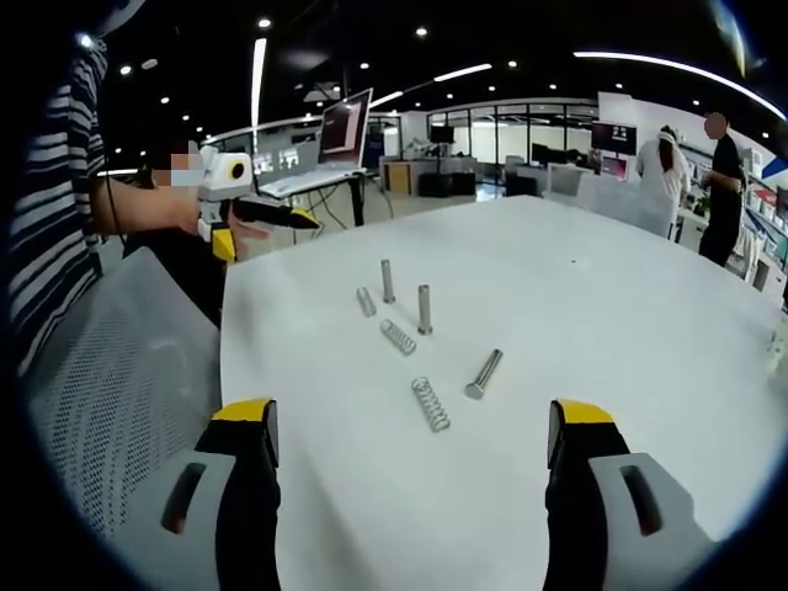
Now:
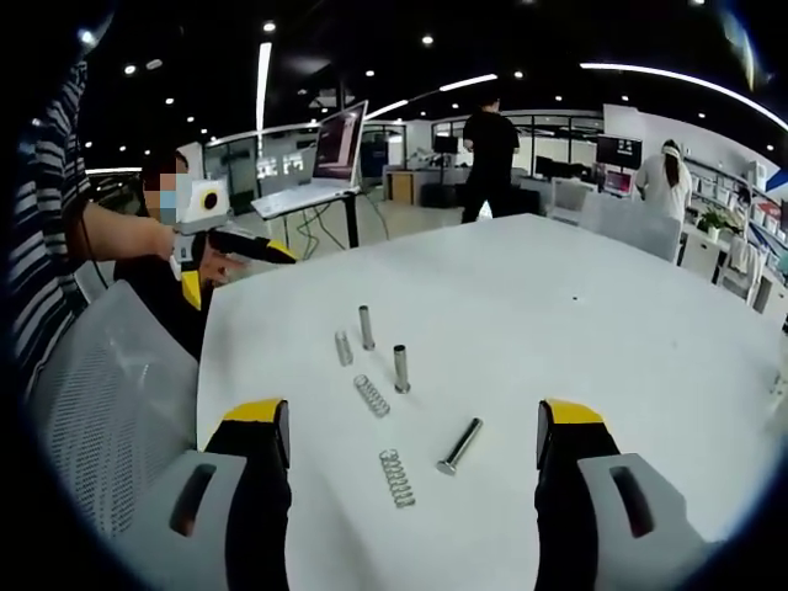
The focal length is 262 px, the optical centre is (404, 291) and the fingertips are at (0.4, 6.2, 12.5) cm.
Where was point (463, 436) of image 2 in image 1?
[487, 364]
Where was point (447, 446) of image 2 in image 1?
[473, 373]
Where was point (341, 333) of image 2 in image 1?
[363, 290]
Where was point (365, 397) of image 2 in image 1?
[391, 339]
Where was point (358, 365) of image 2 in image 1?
[382, 314]
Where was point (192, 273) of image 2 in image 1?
[225, 231]
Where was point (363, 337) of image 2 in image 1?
[384, 292]
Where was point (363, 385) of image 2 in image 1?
[389, 329]
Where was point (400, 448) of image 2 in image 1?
[430, 377]
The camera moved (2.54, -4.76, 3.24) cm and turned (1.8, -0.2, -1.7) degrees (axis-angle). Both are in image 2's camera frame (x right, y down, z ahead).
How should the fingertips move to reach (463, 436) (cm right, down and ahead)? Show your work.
Same point in image 1: (487, 364)
Lens distortion: too large to triangulate
Estimated depth ≈ 20.2 cm
Right of the camera ≈ 5.3 cm
Down from the camera ≈ 12.8 cm
Offset = (right, down, depth) - fingertips = (5.3, 12.8, 20.2) - (0.4, 6.2, 12.5) = (4.9, 6.6, 7.7) cm
Would closing now pinch that exact spot? no
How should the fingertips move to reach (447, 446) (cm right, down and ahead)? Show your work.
Same point in image 1: (473, 373)
Lens distortion: too large to triangulate
Estimated depth ≈ 19.9 cm
Right of the camera ≈ 3.8 cm
Down from the camera ≈ 13.6 cm
Offset = (right, down, depth) - fingertips = (3.8, 13.6, 19.9) - (0.4, 6.2, 12.5) = (3.4, 7.4, 7.4) cm
Would closing now pinch that exact spot? no
